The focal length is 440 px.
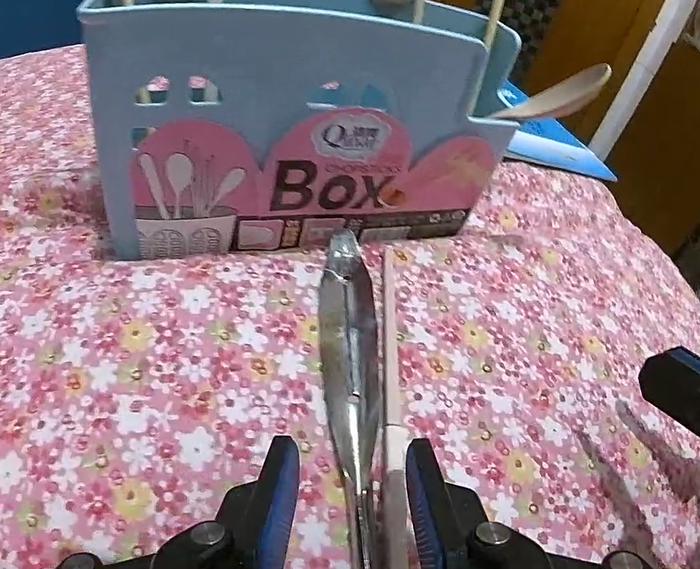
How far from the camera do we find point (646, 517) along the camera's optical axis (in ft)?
0.458

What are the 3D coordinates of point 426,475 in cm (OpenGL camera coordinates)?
(1.8, -4.5, -9.6)

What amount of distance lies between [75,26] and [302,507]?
749 millimetres

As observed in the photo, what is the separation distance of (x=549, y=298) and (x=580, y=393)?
0.185 feet

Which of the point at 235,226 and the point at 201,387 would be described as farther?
the point at 235,226

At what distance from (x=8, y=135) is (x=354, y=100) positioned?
0.251 metres

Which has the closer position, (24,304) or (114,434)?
(114,434)

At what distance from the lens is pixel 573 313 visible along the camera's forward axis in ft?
0.698

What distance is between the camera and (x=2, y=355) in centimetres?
13.1

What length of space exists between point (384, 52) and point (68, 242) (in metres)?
0.167

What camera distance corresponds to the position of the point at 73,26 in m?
0.504

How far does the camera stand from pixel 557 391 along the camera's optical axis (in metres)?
0.175

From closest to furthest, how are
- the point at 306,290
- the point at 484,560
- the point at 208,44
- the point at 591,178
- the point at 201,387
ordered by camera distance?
the point at 484,560 → the point at 208,44 → the point at 201,387 → the point at 306,290 → the point at 591,178

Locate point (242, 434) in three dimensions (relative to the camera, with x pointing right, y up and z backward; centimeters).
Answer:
(-3.6, -4.8, -13.6)

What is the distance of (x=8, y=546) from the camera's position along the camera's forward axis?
8.8 cm

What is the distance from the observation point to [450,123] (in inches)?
6.88

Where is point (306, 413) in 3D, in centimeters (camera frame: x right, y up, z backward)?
(-1.5, -4.4, -14.7)

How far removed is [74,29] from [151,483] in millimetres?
720

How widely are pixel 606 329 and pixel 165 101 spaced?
233mm

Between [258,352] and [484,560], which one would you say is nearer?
[484,560]

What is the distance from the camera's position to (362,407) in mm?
149

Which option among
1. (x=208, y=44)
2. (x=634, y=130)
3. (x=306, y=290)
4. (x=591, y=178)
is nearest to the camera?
(x=208, y=44)

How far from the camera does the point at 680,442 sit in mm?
170
